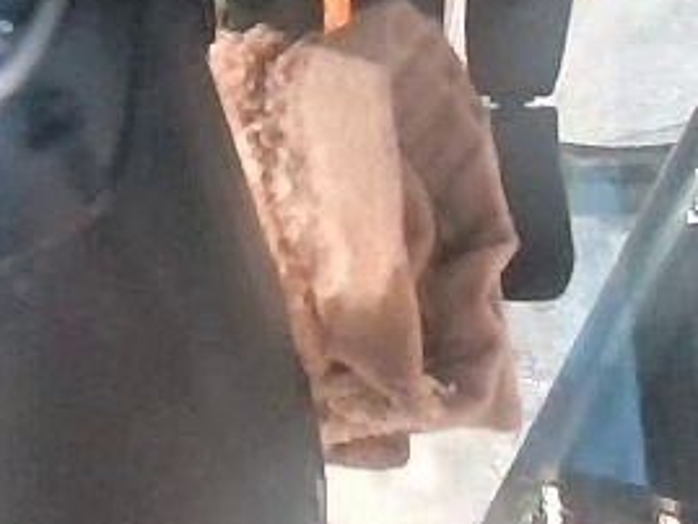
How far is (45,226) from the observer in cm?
5.3

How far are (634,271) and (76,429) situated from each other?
0.28 metres

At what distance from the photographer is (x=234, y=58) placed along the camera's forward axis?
96 mm

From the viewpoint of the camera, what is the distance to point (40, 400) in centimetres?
6.3

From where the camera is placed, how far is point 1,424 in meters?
0.06

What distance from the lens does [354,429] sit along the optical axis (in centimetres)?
9.2

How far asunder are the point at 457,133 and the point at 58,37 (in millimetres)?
61

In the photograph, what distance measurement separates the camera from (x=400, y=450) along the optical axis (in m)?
0.10

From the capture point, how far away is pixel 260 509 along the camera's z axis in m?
0.08

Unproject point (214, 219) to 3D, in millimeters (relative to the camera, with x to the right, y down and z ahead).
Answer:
(-11, -4, 63)

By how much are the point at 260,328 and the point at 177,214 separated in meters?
0.02

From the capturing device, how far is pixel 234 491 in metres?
0.08

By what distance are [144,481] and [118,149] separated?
0.03m

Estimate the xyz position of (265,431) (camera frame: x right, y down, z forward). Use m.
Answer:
(-0.008, 0.016, 0.076)

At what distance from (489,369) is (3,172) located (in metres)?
0.06

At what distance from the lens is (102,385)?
0.06 m

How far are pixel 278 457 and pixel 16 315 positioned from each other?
3.2 centimetres

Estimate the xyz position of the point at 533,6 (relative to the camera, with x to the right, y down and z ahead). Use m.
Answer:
(0.027, -0.037, 0.111)
